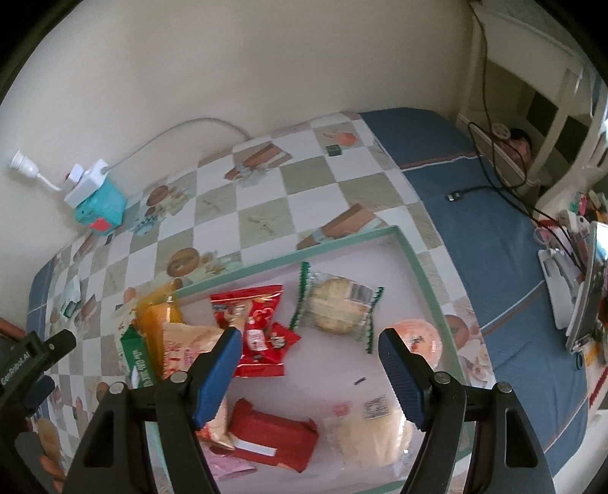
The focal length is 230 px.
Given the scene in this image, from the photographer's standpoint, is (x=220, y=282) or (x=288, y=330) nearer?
(x=288, y=330)

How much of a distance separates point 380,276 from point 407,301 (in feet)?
0.12

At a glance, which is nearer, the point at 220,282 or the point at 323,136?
the point at 220,282

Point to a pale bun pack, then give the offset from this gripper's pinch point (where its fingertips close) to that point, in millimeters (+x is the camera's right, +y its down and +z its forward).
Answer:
[372, 433], offset (43, 75, -5)

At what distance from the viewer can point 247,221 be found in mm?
278

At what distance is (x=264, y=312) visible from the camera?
0.630 ft

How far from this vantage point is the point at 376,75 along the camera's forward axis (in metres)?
0.29

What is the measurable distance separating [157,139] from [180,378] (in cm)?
40.0

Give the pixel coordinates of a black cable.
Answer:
(474, 189)

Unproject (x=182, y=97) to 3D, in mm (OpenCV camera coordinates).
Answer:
(-193, -263, 249)

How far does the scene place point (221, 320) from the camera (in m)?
0.20

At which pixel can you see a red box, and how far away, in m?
[274, 436], 0.145 m

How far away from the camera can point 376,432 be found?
0.408 feet

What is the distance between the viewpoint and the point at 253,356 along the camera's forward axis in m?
0.17

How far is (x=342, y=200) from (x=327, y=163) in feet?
0.24

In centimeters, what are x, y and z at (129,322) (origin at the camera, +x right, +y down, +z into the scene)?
(-22.1, 6.7, 22.2)

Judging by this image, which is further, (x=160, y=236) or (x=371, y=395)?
(x=160, y=236)

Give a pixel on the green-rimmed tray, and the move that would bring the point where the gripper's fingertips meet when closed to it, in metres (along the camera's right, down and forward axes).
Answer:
[289, 258], offset (-0.019, -0.045, 0.091)

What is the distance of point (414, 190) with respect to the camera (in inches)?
10.45

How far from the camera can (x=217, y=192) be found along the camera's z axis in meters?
0.31

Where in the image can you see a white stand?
(562, 296)
